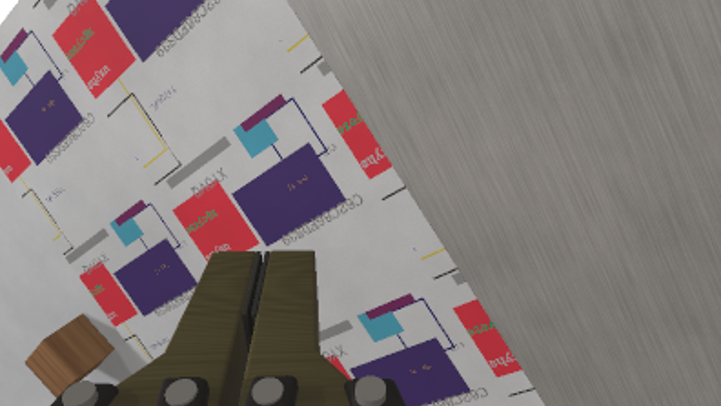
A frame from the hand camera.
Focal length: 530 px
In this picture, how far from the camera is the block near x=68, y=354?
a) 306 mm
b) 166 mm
a) 306 mm
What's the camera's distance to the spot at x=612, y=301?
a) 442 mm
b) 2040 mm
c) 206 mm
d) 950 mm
c) 206 mm
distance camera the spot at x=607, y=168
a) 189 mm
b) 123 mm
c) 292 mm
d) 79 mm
a) 189 mm
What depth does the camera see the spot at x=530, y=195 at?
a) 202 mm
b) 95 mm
a) 202 mm
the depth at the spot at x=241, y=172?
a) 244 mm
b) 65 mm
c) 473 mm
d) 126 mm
a) 244 mm
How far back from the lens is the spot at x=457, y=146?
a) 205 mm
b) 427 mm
a) 205 mm
